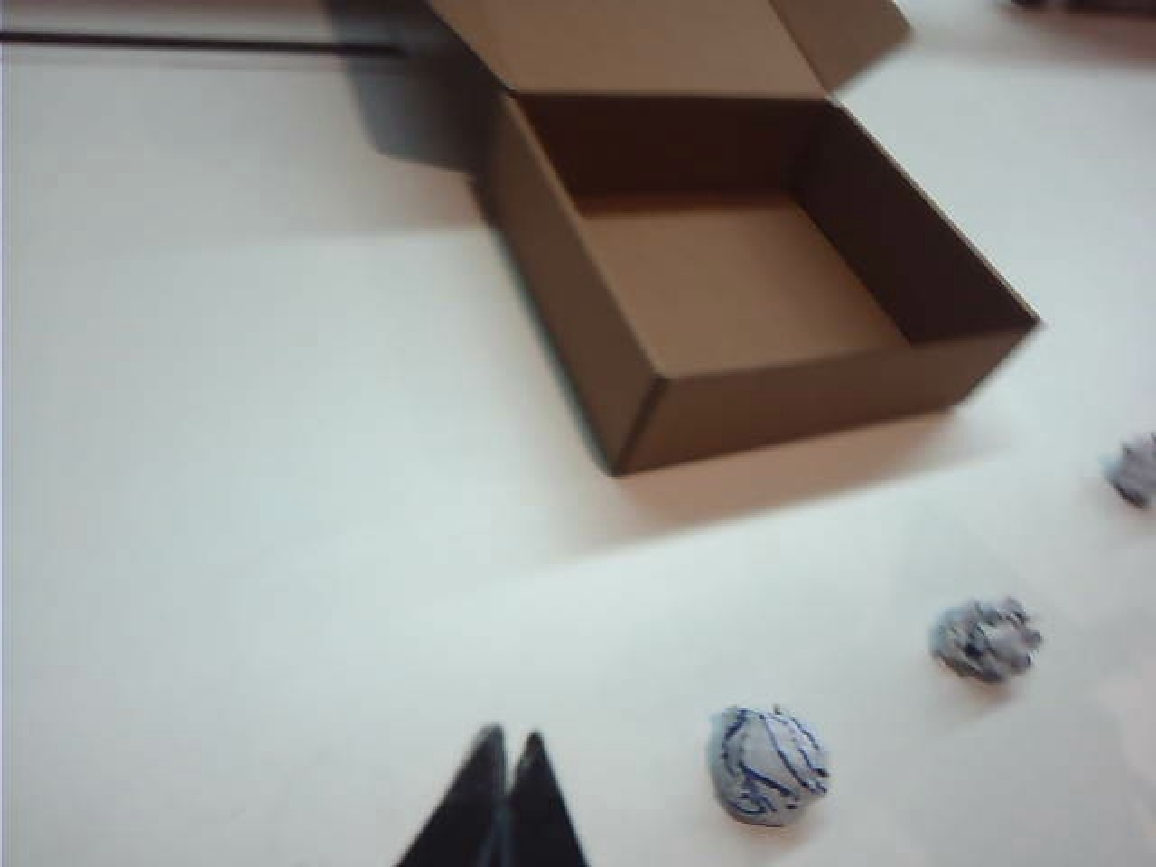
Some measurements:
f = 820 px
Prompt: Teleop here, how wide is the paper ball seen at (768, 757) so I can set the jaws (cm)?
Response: approx. 3.8 centimeters

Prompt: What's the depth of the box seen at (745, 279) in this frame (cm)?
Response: approx. 44.9 centimeters

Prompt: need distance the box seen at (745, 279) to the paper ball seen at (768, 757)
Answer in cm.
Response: approx. 26.9 centimeters

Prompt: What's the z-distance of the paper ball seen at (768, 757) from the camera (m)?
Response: approx. 0.255 meters

